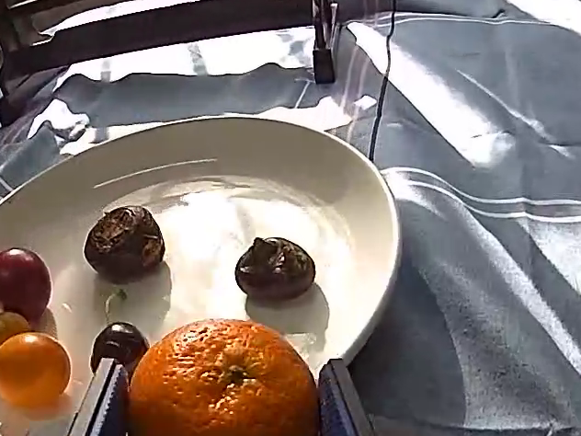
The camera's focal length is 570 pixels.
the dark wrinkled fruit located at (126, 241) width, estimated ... 4 centimeters.
